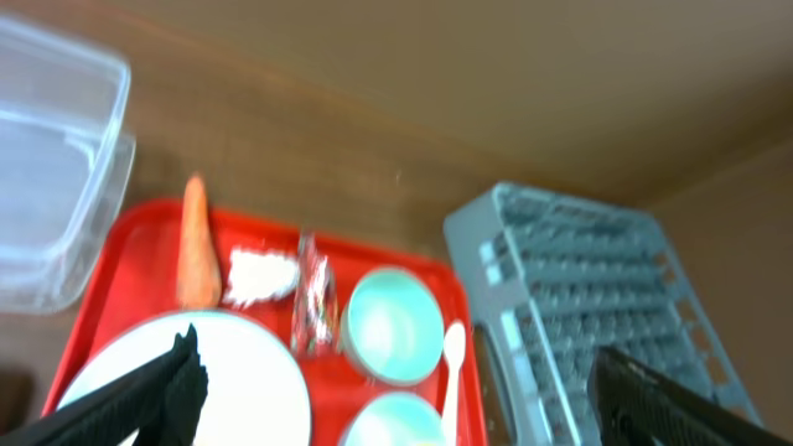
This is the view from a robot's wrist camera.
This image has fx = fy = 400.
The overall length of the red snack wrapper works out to 12.8 cm.
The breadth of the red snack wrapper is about 4.4 cm.
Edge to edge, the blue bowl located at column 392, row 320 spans 11.5 cm.
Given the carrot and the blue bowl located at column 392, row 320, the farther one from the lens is the blue bowl.
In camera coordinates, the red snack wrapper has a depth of 42.1 cm.
